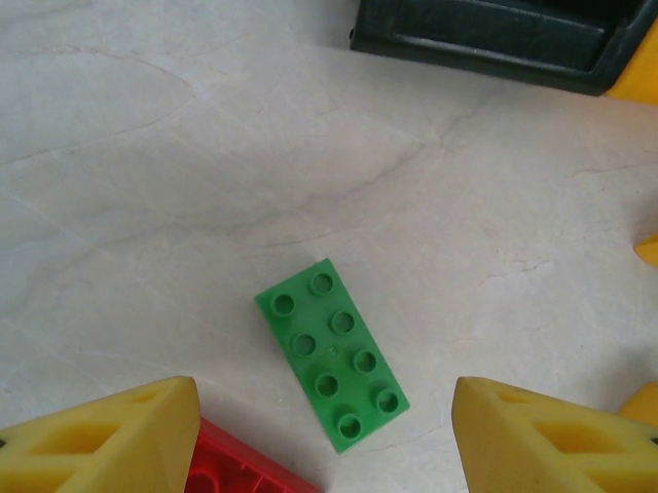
**Question:** Report the distance the red lego located at x=227, y=466 lies ahead of the fingertips along the gripper's heading.
**Answer:** 0.019 metres

**Question:** Does pointing the jaws straight at the red lego located at x=227, y=466 require an upward or a downward shift in the gripper camera image?
**Answer:** down

**Question:** How far is it from the fingertips to the green lego located at x=348, y=382?
**Answer:** 0.053 metres

**Question:** lateral delta fingertips to the red lego located at x=227, y=466
**Answer:** 0.032 metres to the left

